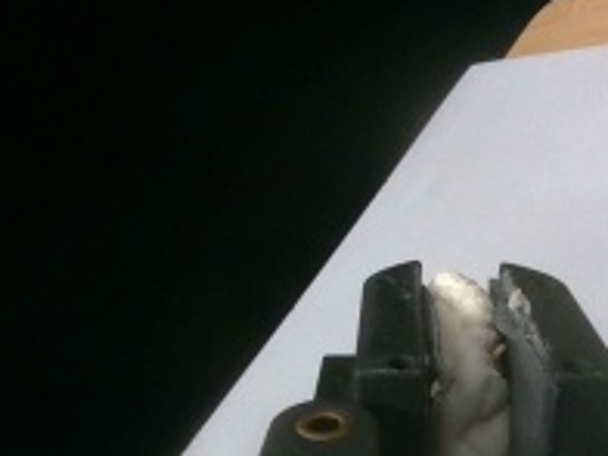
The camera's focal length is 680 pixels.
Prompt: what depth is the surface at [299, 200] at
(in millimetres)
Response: 1031 mm

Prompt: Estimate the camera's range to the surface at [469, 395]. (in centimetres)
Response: 9 cm

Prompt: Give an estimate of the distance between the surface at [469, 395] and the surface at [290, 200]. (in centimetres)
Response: 94 cm

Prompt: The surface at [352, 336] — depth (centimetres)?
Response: 43 cm

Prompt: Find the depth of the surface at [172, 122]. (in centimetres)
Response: 97 cm

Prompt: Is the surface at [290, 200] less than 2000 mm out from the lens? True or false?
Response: true

